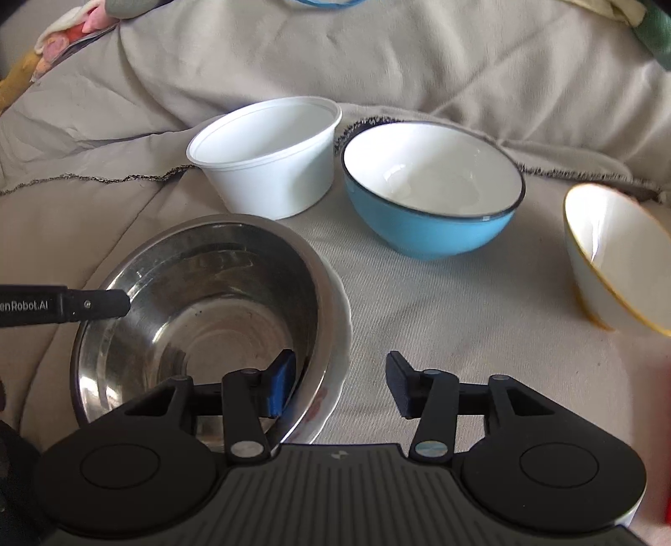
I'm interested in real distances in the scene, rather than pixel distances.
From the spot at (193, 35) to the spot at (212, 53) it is 0.050 metres.
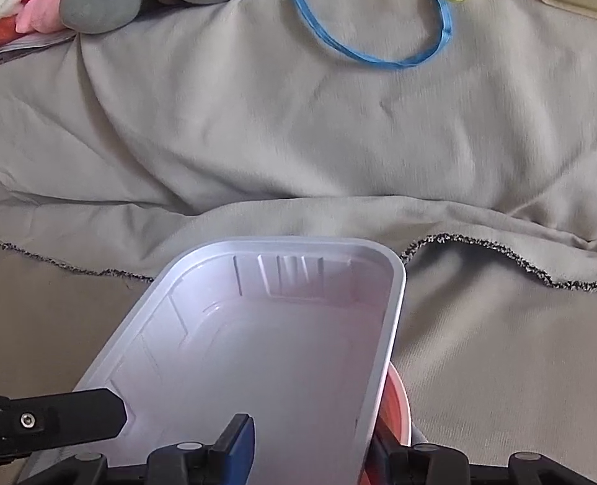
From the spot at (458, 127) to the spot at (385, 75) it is 0.092 metres.
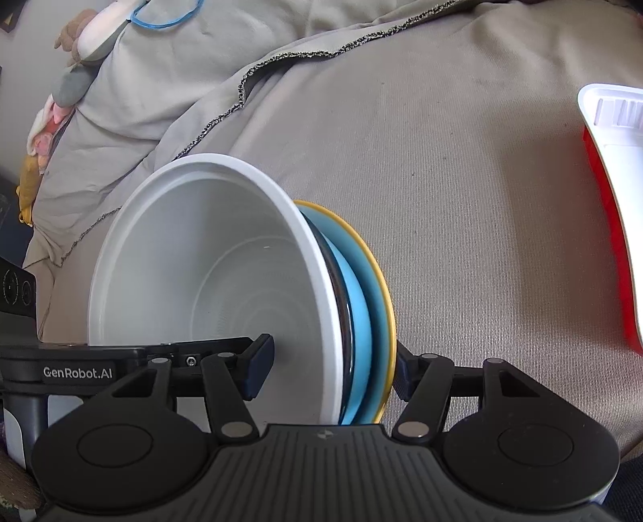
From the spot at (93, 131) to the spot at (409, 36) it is 0.757 metres.
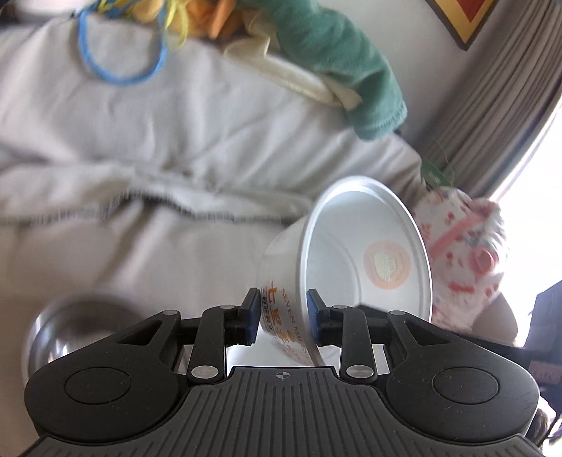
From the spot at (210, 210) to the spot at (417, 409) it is 0.464 metres.
